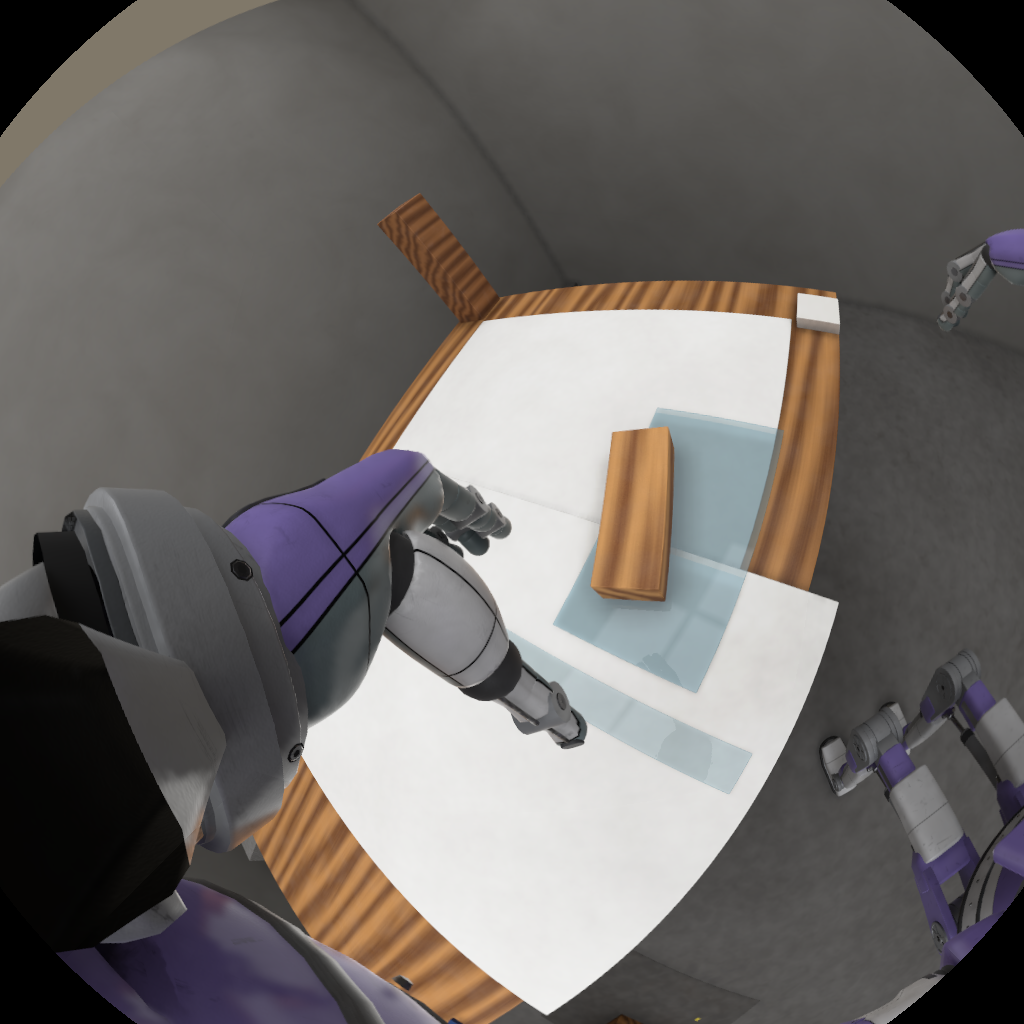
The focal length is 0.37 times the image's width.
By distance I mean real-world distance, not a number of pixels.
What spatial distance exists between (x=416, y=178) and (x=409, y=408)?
1.301 meters

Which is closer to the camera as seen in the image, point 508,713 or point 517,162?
point 508,713

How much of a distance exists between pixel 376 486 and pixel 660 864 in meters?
0.466

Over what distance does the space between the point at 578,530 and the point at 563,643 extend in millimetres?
156

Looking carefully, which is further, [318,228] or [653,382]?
[318,228]

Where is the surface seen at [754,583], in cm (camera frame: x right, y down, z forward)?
(27.4, 8.1, 36.8)

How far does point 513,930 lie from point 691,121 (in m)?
2.304

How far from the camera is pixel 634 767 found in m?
0.341

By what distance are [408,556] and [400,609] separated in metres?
0.013

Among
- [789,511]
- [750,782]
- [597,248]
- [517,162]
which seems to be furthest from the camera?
[597,248]

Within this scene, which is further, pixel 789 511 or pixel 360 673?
pixel 789 511

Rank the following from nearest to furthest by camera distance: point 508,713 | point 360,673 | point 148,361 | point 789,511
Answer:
1. point 360,673
2. point 789,511
3. point 508,713
4. point 148,361

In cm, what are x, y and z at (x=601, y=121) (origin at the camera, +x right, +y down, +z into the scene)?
(39.4, -172.0, 101.9)

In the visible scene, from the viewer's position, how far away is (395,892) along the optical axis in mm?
371

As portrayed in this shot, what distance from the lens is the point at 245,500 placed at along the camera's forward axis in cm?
119.3

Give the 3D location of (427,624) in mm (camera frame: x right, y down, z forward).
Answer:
(-20, 27, 87)

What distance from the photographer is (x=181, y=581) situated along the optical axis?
34mm

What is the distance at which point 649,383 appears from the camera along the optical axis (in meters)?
0.580

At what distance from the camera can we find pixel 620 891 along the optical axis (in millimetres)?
264

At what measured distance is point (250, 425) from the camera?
3.742ft

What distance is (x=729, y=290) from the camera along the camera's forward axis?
0.585 meters

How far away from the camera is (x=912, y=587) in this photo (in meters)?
0.679

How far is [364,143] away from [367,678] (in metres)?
1.948
